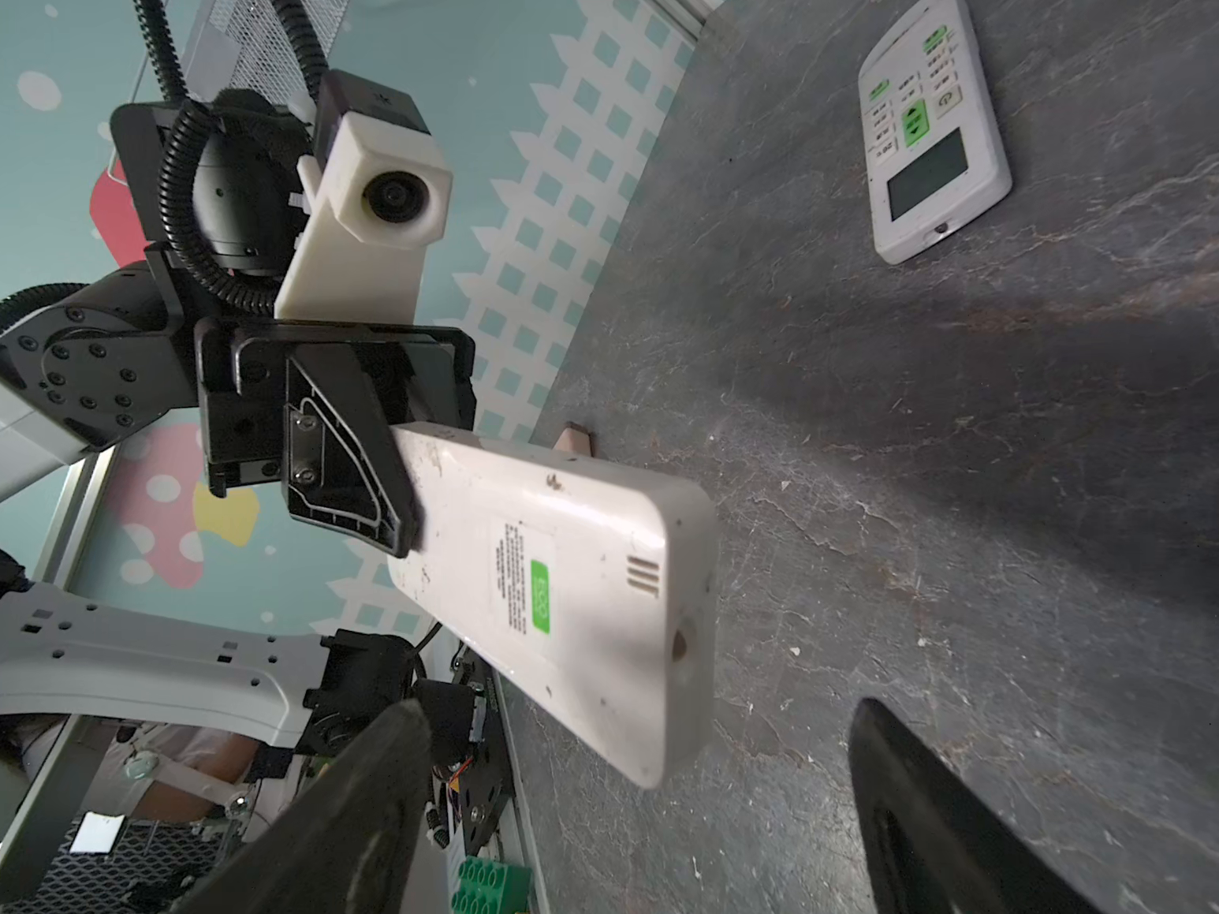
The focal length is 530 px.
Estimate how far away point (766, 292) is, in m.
0.343
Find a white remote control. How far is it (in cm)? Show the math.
Position in the image: (937, 162)
Opposite edges: (864, 137), (990, 105)
Apparent size = sqrt((990 - 864)^2 + (137 - 105)^2) = 130 px
Real size ≈ 6.3 cm
Distance from the camera = focal length * real size / apparent size = 530 * 6.3 / 130 = 25.7 cm
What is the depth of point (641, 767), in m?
0.100
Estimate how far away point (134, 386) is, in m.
0.247
